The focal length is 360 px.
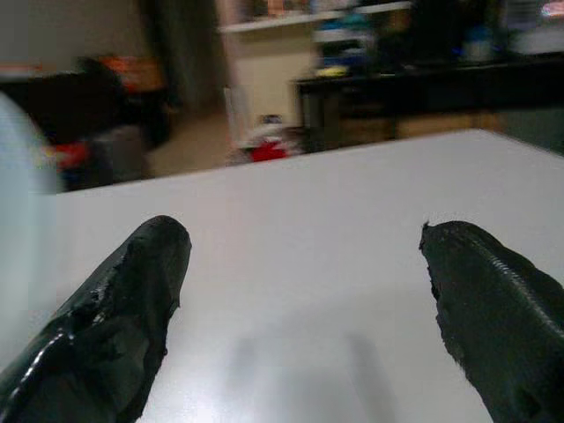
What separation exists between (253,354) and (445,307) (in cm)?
18.7

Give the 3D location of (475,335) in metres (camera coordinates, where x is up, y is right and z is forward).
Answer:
(-0.028, 0.043, 0.079)

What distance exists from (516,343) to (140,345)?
0.071 meters

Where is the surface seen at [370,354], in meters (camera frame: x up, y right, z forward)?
(-0.097, 0.059, 0.236)

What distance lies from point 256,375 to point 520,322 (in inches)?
7.87

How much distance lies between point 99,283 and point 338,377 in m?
0.197

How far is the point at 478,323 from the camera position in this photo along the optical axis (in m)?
0.076

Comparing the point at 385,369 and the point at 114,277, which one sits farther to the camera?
the point at 385,369

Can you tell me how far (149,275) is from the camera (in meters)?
0.076

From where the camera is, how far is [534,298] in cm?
6.5

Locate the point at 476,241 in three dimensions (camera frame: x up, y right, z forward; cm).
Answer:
(-0.7, 4.2, 7.8)

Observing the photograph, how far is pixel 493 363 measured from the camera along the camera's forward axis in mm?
73

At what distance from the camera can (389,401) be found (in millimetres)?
205

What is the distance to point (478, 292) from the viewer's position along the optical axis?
0.075 meters

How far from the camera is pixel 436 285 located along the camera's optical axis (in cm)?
9.5

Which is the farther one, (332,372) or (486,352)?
(332,372)

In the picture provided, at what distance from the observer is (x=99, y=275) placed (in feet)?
0.219

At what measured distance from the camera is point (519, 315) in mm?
65

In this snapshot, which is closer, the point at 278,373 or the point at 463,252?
the point at 463,252

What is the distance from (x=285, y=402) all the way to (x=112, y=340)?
18.1 cm
